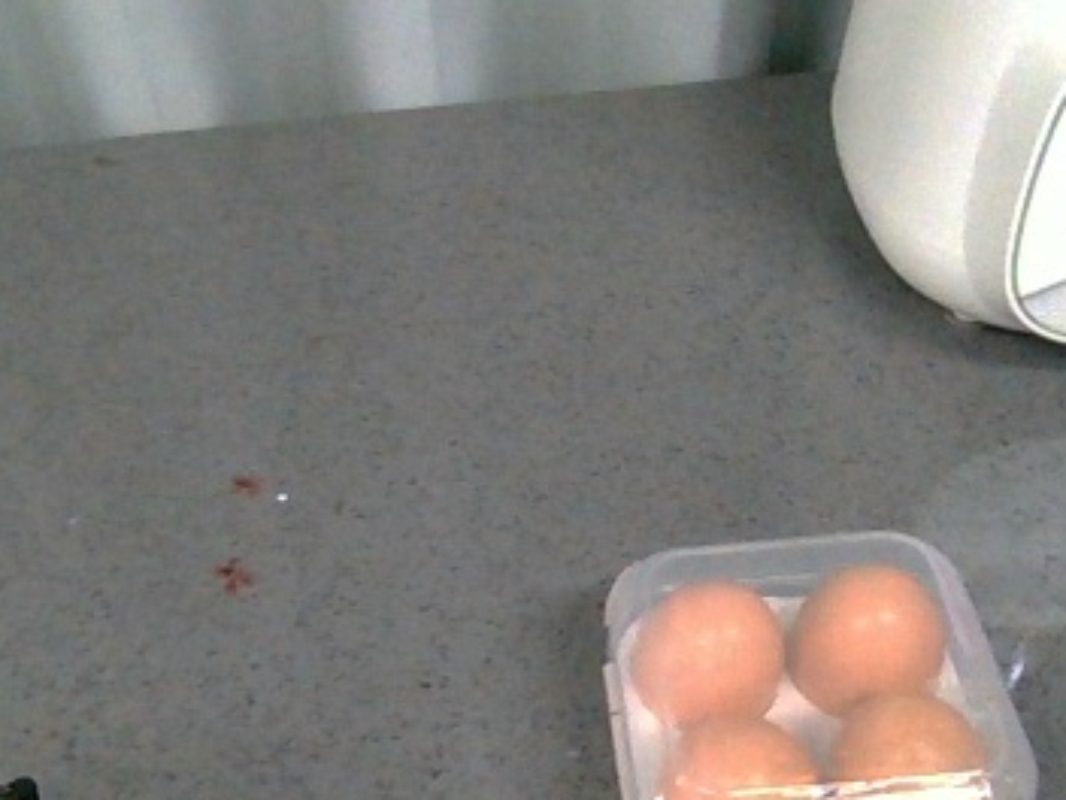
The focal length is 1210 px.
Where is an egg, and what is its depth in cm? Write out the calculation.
Position in the image: (870, 631)
Edges: (788, 656), (940, 614)
Apparent size = √((940 - 788)² + (656 - 614)²) = 158 px
Actual size ≈ 4.2 cm
Depth = focal length · actual size / apparent size = 1210 · 4.2 / 158 = 32.2 cm
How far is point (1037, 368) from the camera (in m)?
0.48
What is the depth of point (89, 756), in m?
0.39
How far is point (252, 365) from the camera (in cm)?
52.6
